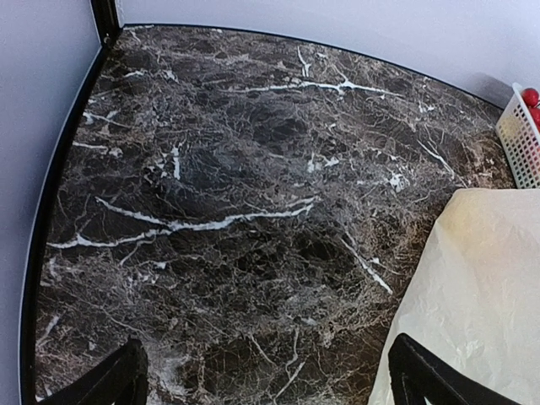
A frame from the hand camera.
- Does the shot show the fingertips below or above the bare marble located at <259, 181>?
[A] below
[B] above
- [A] below
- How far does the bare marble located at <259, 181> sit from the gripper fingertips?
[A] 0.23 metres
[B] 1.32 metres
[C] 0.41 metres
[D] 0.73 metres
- [A] 0.23 metres
